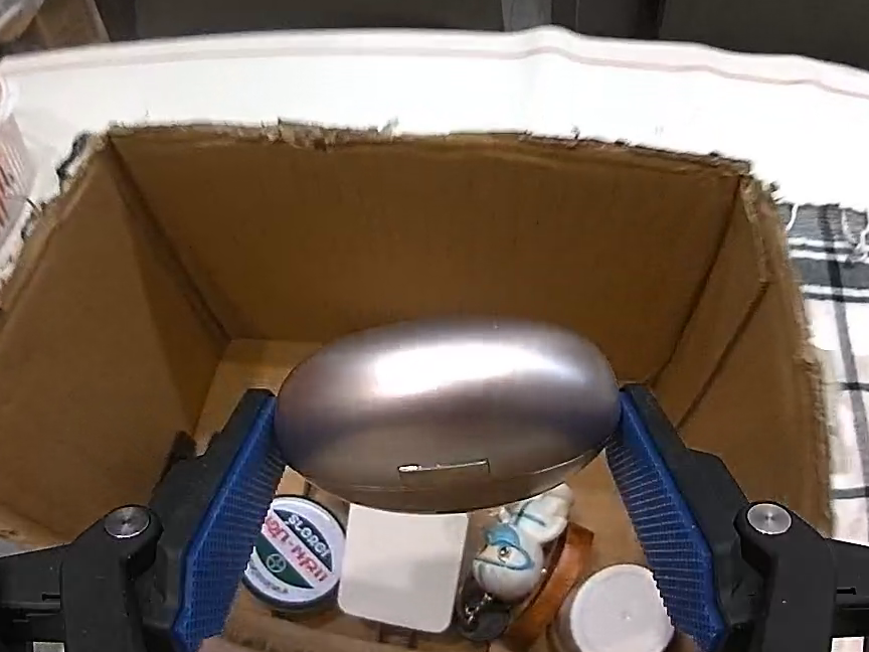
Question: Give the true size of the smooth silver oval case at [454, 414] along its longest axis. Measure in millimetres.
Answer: about 61 millimetres

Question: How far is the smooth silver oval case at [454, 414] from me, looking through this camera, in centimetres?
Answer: about 9.8 centimetres

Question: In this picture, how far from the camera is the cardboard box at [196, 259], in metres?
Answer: about 0.260 metres

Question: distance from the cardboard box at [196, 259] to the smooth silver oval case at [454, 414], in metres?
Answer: about 0.198 metres

